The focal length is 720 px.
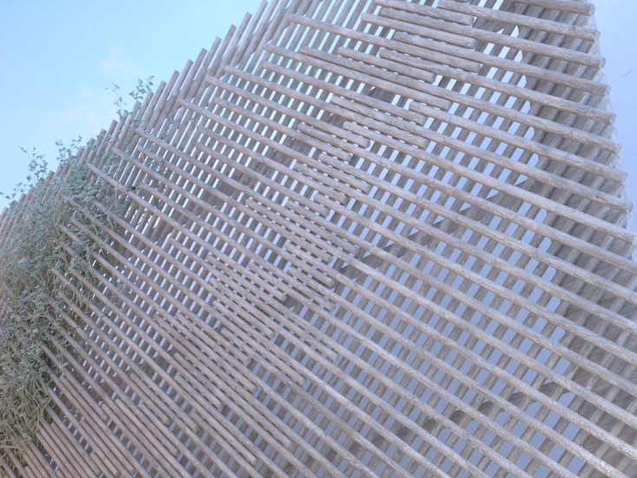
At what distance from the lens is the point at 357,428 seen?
2.73 m

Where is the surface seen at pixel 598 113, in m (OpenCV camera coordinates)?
(0.92, -0.38, 2.62)

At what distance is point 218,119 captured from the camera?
4046 mm

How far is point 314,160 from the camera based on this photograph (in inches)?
136

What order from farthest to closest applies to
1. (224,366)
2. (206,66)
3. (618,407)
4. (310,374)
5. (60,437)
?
(206,66), (60,437), (224,366), (310,374), (618,407)

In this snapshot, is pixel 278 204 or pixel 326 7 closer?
pixel 278 204

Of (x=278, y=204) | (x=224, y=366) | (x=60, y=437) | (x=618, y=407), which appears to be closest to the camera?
(x=618, y=407)

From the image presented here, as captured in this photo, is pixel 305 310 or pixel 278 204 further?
pixel 305 310

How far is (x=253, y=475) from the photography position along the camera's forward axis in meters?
2.87

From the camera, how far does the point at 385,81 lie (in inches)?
132

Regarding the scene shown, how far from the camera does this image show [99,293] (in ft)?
13.7

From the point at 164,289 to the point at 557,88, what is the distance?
2087 millimetres

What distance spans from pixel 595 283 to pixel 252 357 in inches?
58.5

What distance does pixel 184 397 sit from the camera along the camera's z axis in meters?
3.36

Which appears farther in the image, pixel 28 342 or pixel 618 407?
pixel 28 342

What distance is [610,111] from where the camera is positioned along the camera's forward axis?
2806 millimetres

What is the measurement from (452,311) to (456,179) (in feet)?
1.75

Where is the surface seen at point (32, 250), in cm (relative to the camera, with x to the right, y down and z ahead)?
(-179, 9, 480)

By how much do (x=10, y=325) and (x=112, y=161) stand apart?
1241mm

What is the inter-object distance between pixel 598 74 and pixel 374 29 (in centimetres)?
118

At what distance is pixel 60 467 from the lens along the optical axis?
3775 millimetres

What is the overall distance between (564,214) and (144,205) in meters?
2.42

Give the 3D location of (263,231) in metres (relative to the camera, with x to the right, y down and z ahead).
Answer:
(-0.26, -0.02, 3.59)
